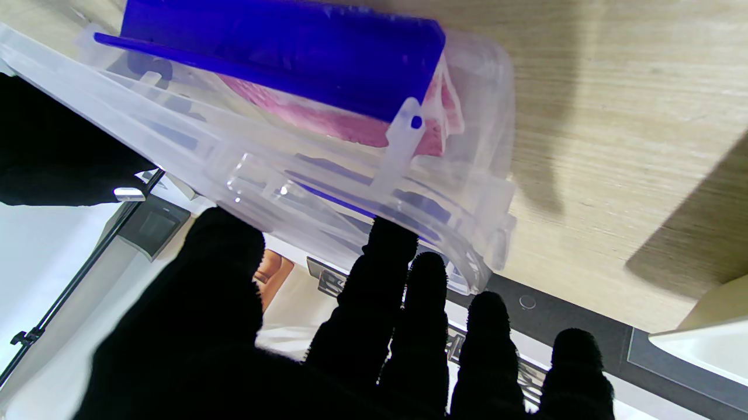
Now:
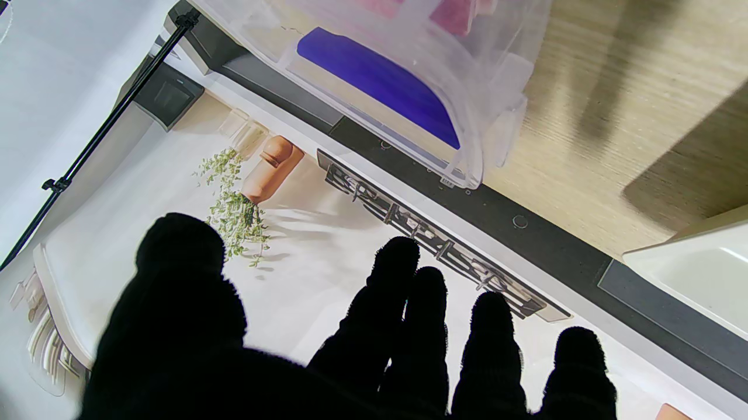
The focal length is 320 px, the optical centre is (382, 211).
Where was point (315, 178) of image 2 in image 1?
[307, 288]
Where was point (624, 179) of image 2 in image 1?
[623, 255]
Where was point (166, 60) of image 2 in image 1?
[152, 192]
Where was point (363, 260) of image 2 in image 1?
hidden
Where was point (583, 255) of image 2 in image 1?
[601, 327]
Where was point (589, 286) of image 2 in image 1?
[620, 363]
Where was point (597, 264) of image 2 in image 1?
[619, 335]
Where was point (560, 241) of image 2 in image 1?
[572, 315]
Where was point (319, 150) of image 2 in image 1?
[309, 258]
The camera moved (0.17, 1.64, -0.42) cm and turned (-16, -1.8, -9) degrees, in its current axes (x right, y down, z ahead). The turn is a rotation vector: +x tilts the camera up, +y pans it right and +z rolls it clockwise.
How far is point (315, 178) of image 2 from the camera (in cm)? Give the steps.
Match in image 1: (307, 288)
Lens distortion: small
Without the rotation = (307, 288) rotated by (16, 1.8, 9) degrees = (315, 186)
Shift in y = 186 − 178 = 8 px, too small to triangulate
Depth ≈ 68.0 cm
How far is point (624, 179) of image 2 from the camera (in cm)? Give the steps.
Match in image 1: (623, 255)
Lens distortion: small
Without the rotation = (623, 255) rotated by (16, 1.8, 9) degrees = (632, 204)
Shift in y = 204 − 179 = 25 px
Pixels from centre = 204 − 211 = -7 px
Depth = (focal length × move down − pixels from centre × move ahead) / shift = (320 × 1.64 − (-7) × (-0.42)) / 25 = (524.8 − 2.94) / 25 = 521.86 / 25 = 20.9 cm
